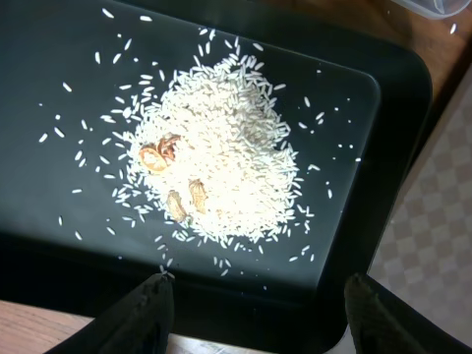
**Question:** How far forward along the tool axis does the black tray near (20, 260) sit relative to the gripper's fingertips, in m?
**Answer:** 0.090 m

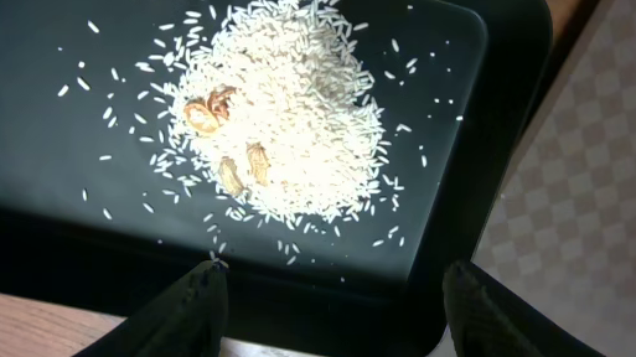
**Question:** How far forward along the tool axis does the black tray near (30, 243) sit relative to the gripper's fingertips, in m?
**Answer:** 0.091 m

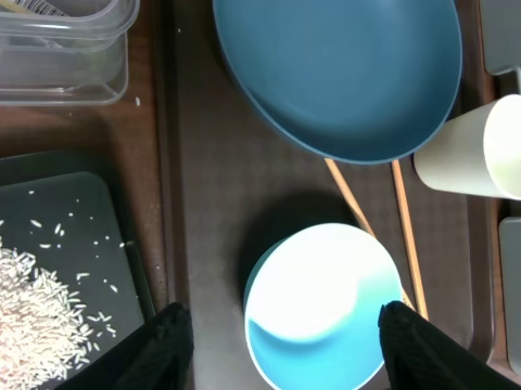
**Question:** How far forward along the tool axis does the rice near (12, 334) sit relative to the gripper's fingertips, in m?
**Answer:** 0.075 m

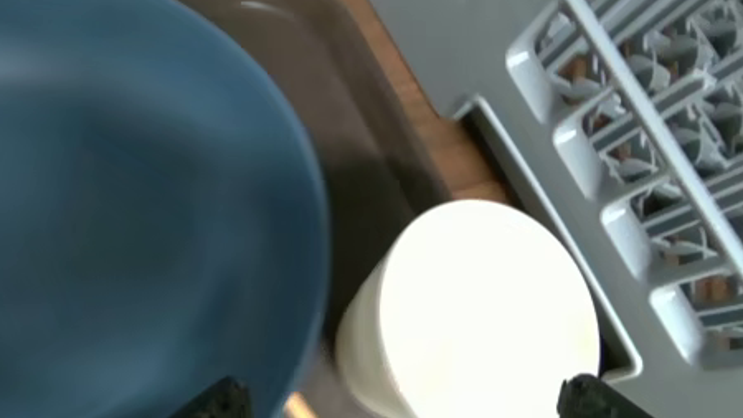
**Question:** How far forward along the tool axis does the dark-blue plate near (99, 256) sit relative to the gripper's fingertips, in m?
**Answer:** 0.102 m

